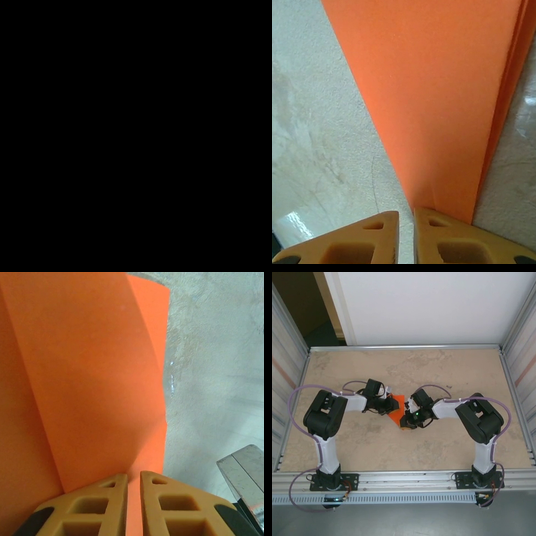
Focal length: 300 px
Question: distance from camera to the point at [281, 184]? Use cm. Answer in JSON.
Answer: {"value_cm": 22.3}

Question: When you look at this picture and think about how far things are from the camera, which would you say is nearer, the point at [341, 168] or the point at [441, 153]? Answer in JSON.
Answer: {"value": "point at [441, 153]"}

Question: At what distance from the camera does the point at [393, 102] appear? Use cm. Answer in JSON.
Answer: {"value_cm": 8.5}

